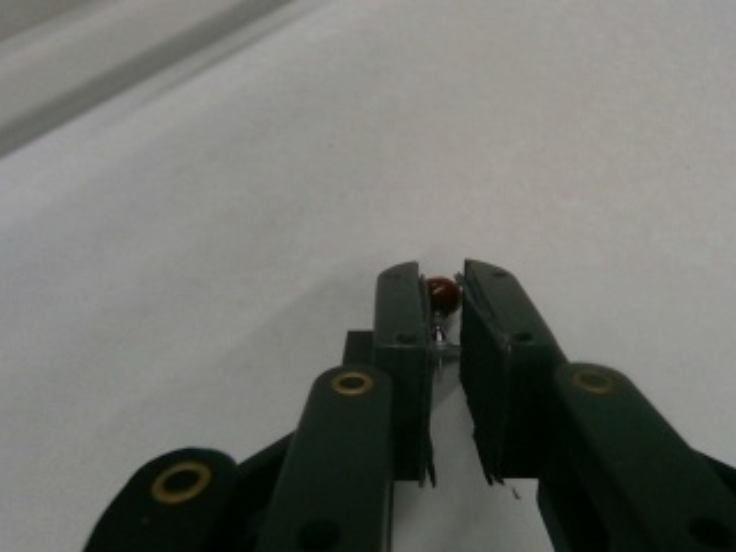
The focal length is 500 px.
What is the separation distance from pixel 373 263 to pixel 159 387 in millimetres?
55

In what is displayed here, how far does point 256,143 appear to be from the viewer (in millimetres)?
134

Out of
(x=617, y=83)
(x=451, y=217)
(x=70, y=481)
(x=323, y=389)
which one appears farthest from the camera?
(x=617, y=83)

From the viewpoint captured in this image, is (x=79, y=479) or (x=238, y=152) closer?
(x=79, y=479)

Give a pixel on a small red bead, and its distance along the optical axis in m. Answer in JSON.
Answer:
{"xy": [447, 297], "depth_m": 0.095}

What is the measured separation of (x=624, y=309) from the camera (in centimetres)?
12.0

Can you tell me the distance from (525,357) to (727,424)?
0.074 metres

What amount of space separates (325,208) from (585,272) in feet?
0.222

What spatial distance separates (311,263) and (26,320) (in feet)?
0.208

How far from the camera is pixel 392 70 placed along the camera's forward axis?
0.484 feet

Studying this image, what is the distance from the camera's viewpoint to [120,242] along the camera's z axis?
121 mm

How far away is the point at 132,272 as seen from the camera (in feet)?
0.386

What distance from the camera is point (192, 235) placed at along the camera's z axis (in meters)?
0.122

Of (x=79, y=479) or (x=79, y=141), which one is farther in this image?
(x=79, y=141)

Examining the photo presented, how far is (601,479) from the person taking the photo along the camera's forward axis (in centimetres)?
5.4

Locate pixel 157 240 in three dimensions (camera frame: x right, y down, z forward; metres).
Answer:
(-0.050, -0.009, 0.121)

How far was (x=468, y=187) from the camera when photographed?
132mm

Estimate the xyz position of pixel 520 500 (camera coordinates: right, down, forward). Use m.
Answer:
(0.032, 0.046, 0.101)
